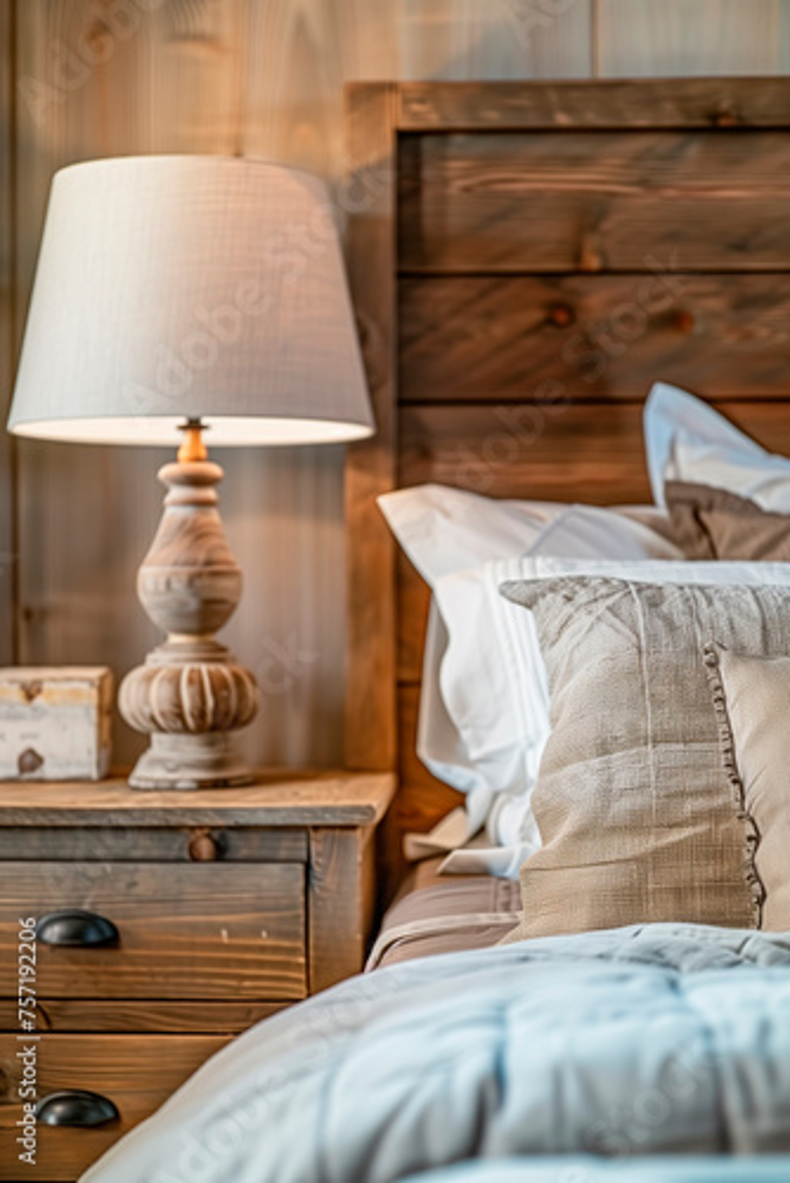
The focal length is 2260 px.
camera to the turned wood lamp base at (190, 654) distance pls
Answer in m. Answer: It's 2.26 m away.
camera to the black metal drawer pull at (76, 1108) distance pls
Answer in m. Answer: It's 2.11 m away.
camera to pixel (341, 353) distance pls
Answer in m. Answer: It's 2.24 m away.
